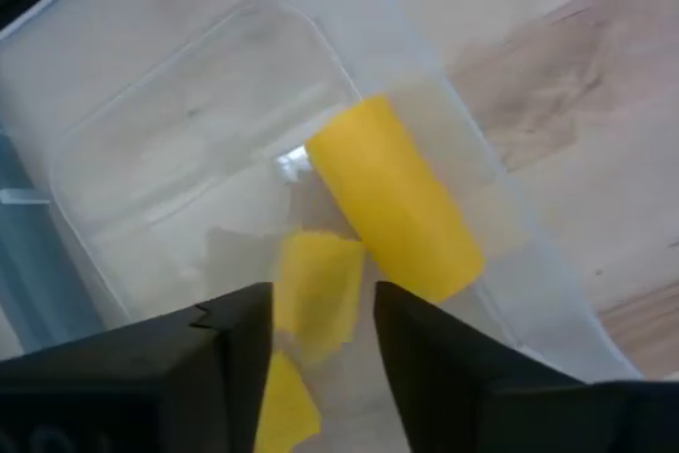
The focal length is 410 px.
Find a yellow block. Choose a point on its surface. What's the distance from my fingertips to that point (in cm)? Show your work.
Where the fingertips would meet: pixel (323, 301), depth ≈ 11.0 cm
Yellow block: pixel (395, 200), depth ≈ 11.8 cm
Ahead = object depth − fingertip depth = 11.8 − 11.0 = 0.8 cm
Right of the fingertips ≈ 2.2 cm
Down from the fingertips ≈ -2.8 cm
Distance = √(ahead² + right² + down²) = √(0.8² + 2.2² + (-2.8)²) = 3.6 cm
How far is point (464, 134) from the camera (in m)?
0.145
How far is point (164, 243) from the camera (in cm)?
16.0
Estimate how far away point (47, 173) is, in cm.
16.3
